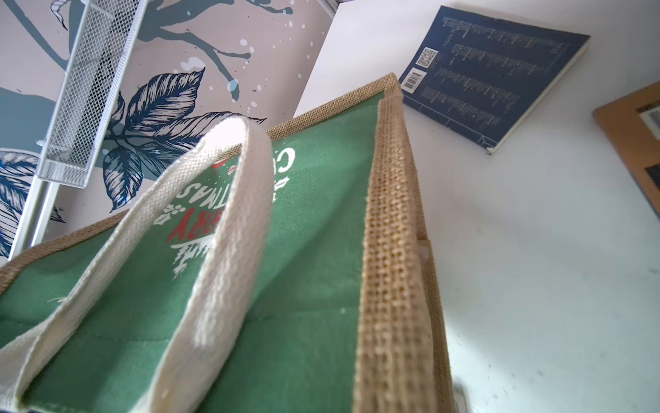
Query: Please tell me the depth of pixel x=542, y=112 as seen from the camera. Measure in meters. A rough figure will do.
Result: It's about 0.26 m away.
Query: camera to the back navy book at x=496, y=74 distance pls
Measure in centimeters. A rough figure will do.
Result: It's about 29 cm away.
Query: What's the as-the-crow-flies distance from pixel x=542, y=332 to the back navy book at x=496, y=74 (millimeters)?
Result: It's about 274 mm.
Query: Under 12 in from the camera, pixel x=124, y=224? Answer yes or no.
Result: yes
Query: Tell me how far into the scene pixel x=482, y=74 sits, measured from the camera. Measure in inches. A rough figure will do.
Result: Roughly 12 in from the viewpoint.
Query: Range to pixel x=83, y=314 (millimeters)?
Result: I'd estimate 158 mm.
